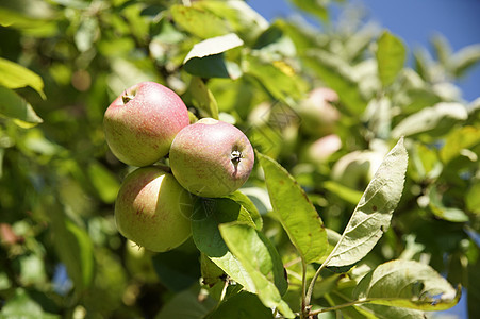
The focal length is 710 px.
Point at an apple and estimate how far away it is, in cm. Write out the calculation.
Pixel: (153, 210)
Edges: (134, 171), (172, 248)
Apparent size = √((172 - 134)² + (248 - 171)²) = 86 px
Physical size ≈ 6.3 cm
Distance = focal length × physical size / apparent size = 710 × 6.3 / 86 = 52.0 cm
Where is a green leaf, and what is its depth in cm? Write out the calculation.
Pixel: (373, 210)
Edges: (341, 266), (402, 138)
Apparent size = √((402 - 341)² + (266 - 138)²) = 142 px
Physical size ≈ 10.2 cm
Distance = focal length × physical size / apparent size = 710 × 10.2 / 142 = 51.0 cm
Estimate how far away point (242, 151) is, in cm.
51.6
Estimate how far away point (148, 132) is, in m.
0.523
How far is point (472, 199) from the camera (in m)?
0.689
